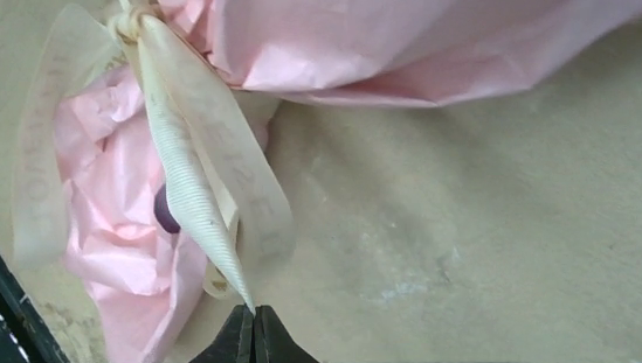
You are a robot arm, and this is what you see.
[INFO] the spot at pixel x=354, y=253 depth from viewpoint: 230 mm
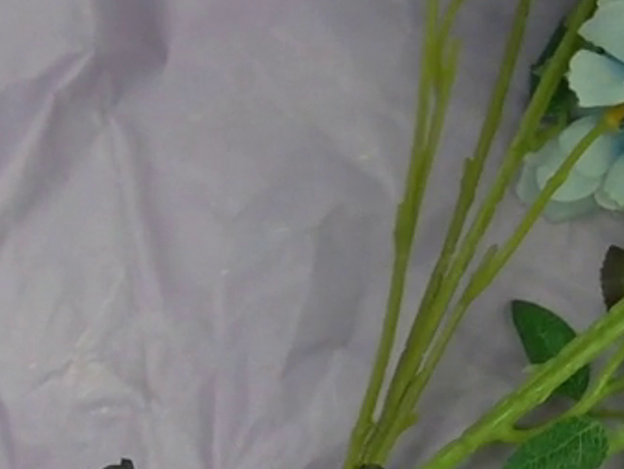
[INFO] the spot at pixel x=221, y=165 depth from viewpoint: 254 mm
